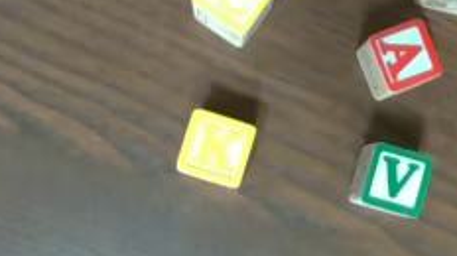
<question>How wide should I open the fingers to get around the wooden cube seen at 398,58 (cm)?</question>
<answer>3.7</answer>
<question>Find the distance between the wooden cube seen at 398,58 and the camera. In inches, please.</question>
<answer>12.1</answer>
